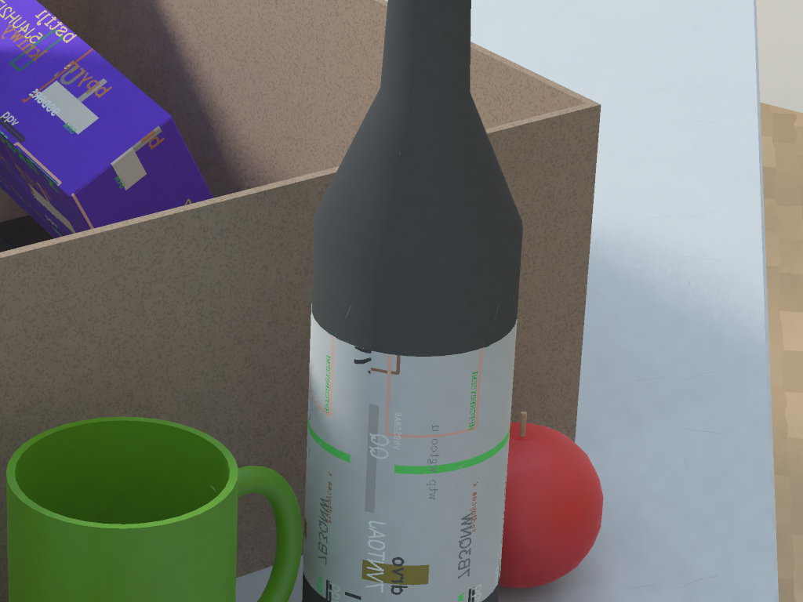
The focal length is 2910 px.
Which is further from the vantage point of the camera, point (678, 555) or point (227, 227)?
point (678, 555)

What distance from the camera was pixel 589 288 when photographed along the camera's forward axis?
4.763 ft

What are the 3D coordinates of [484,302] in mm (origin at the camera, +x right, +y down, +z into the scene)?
(30, 0, 1040)

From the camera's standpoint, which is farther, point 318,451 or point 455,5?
point 318,451

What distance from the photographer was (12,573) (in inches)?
40.63

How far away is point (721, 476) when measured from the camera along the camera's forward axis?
128.1 cm

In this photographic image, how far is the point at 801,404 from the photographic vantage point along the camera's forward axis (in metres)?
3.144

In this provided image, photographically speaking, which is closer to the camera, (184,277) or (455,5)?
(455,5)

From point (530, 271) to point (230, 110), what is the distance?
0.267 metres

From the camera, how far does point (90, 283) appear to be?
1.083m

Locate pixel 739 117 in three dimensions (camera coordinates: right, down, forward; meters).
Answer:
(0.194, -0.105, 1.669)

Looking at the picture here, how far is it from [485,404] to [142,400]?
143 millimetres

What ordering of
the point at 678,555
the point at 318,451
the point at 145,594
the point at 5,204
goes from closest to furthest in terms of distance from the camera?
the point at 145,594 → the point at 318,451 → the point at 678,555 → the point at 5,204

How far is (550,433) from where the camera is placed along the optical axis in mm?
1177

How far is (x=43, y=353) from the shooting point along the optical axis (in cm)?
108.1

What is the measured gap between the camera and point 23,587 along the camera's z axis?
102.6 cm

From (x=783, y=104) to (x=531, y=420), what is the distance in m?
2.731

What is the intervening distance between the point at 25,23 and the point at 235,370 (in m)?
0.306

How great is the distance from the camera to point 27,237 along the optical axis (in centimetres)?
145.2

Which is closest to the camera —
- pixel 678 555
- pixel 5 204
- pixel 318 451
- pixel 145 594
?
pixel 145 594

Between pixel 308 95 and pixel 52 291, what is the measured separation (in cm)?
33.2

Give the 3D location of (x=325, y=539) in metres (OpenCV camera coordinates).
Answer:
(-0.029, 0.089, 1.088)

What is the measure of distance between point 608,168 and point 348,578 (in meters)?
0.554
